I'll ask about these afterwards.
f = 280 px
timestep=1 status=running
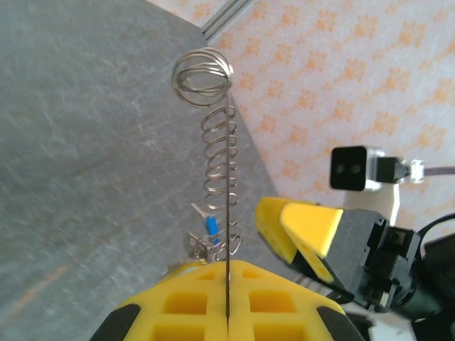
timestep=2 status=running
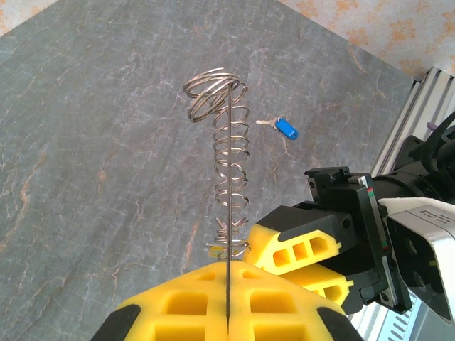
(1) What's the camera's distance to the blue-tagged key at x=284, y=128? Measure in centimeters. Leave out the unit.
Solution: 50.9
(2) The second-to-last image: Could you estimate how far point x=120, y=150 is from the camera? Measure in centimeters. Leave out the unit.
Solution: 39.9
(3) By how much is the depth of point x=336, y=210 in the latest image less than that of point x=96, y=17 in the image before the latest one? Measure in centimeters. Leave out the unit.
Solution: 29.0
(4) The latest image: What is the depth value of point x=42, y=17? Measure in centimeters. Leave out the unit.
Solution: 55.1
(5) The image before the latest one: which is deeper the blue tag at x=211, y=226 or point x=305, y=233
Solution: blue tag at x=211, y=226
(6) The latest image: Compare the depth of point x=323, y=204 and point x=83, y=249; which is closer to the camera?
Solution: point x=323, y=204
